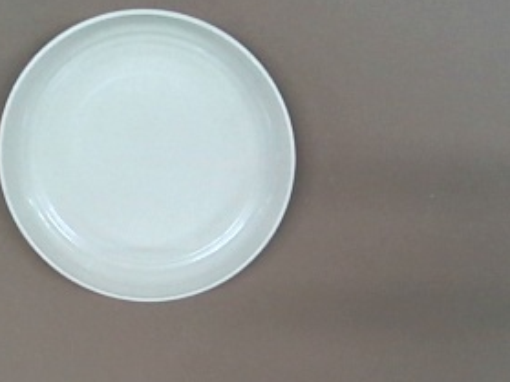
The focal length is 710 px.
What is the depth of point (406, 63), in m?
0.481
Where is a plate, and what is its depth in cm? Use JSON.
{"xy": [147, 145], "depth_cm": 48.8}
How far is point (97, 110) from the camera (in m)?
0.477
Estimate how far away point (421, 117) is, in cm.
49.6
